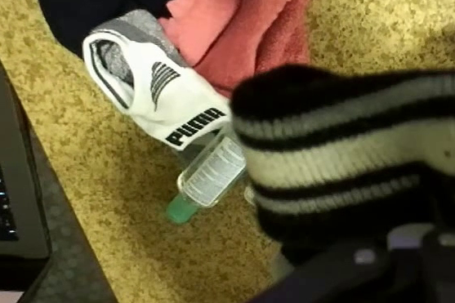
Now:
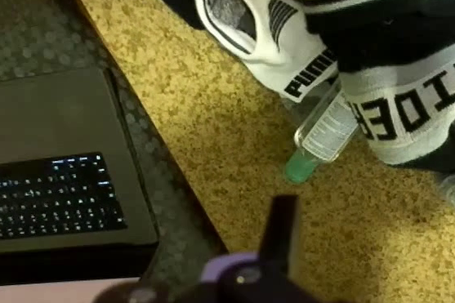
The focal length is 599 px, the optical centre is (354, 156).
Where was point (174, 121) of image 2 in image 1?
[65, 151]
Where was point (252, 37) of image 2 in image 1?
[132, 92]
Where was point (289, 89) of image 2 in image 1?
[171, 138]
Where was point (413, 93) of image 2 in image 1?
hidden
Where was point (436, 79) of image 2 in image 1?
hidden
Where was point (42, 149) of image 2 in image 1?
out of view
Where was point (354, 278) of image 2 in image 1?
out of view
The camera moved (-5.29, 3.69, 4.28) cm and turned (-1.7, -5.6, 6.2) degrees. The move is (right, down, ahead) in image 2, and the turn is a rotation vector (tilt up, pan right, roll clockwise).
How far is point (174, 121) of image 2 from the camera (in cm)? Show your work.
In image 1: (65, 151)
Lens distortion: small
With the camera's turn undone = (65, 151) rotated by (1.7, 5.6, -6.2) degrees = (134, 161)
Parallax in x = 134 − 174 = -40 px
Pixels from centre = 134 − 354 = -220 px
Depth = (focal length × move right − pixels from centre × move ahead) ÷ parallax = (599 × (-5.29) − (-220) × 4.28) ÷ (-40) = (-3168.71 − (-941.6)) ÷ (-40) = -2227.11 ÷ (-40) = 55.7 cm
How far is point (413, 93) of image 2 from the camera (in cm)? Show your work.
In image 1: hidden, so can't triangulate
Estimated depth ≈ 38.8 cm
